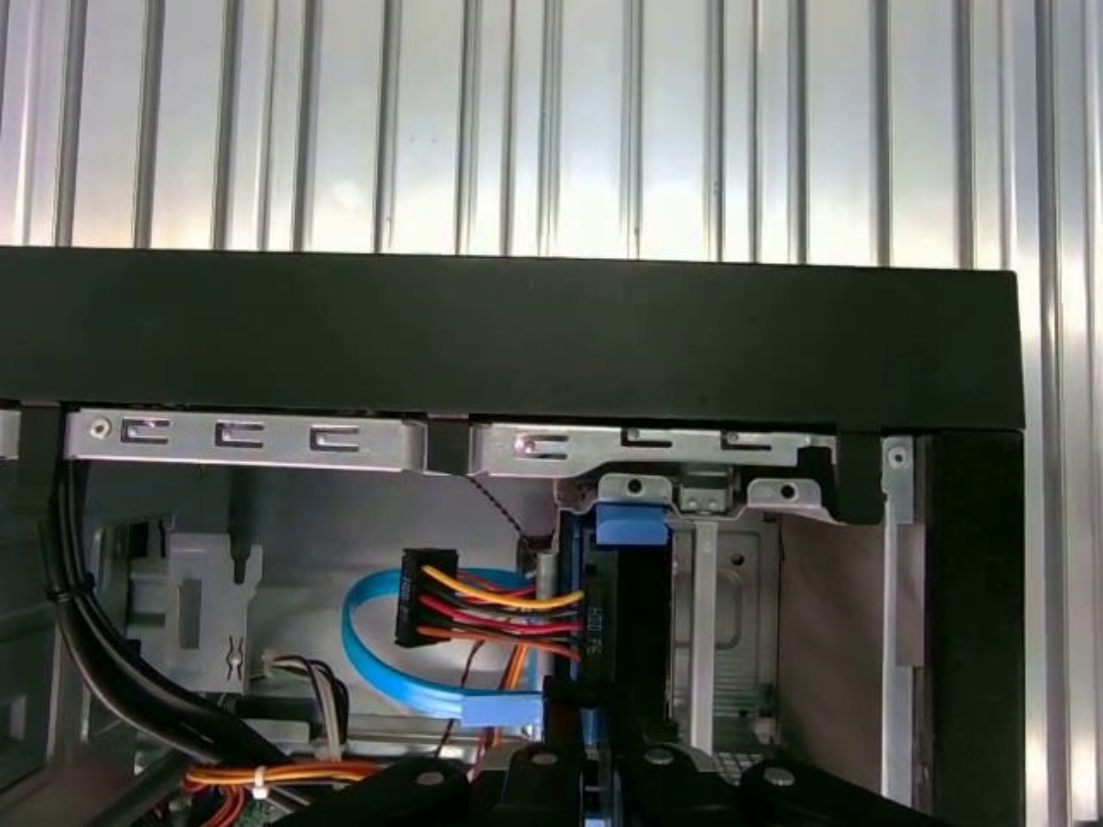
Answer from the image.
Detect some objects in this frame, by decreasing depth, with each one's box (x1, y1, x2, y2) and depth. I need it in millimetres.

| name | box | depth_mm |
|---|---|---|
| orange wire bundle | [184, 762, 379, 827] | 214 |
| black cable bundle | [21, 408, 290, 767] | 212 |

